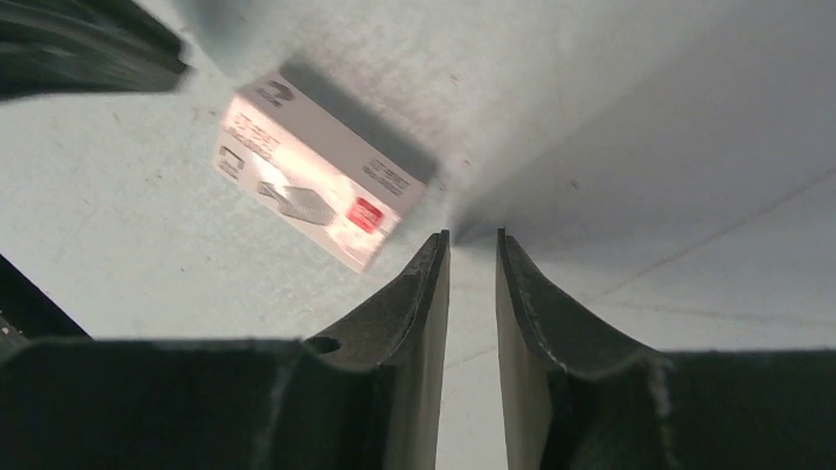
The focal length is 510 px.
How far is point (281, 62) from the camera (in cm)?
14.4
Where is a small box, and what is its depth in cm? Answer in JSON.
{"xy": [302, 163], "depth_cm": 13.4}
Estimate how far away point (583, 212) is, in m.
0.14
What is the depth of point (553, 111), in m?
0.13
